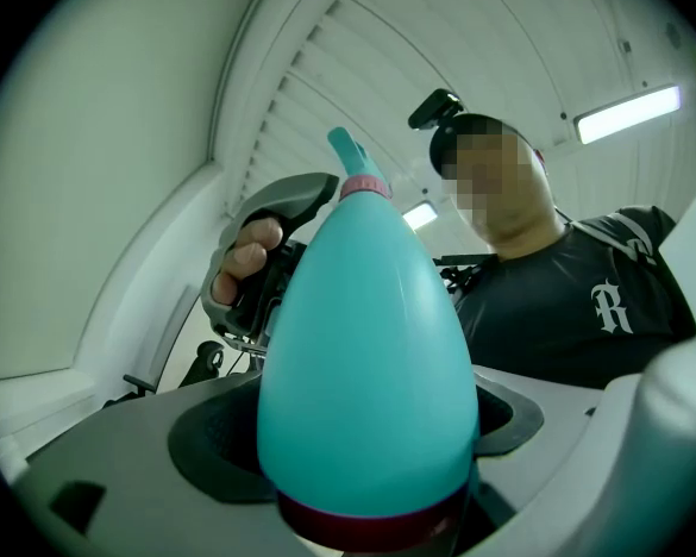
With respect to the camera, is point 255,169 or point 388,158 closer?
point 388,158

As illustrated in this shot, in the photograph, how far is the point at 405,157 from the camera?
143.4 cm

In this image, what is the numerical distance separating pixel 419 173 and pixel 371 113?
2.299 ft

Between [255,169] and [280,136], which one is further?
[255,169]

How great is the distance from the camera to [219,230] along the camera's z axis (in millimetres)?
2326

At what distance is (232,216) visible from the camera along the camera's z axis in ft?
7.922

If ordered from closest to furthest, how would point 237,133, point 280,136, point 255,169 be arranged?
point 237,133 < point 280,136 < point 255,169

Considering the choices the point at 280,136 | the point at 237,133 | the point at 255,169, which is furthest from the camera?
the point at 255,169

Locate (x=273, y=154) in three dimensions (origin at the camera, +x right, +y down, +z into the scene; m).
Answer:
(-0.846, -1.373, 1.700)

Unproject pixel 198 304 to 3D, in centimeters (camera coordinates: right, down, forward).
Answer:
(-167.4, 28.1, 169.6)

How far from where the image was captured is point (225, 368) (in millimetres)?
1626

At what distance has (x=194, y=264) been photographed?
201.6cm

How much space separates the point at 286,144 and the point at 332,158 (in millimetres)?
521

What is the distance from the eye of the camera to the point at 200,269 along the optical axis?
2054 millimetres

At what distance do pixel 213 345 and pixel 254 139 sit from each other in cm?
197.4

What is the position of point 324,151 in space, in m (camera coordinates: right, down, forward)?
(-0.252, -1.263, 1.578)

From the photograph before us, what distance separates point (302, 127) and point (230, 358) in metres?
2.468

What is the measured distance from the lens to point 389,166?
1548mm

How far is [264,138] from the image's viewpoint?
5.078ft

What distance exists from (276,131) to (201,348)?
6.657ft

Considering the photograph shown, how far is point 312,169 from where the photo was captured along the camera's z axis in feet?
5.868

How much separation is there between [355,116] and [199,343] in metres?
2.643

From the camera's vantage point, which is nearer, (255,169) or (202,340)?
(202,340)
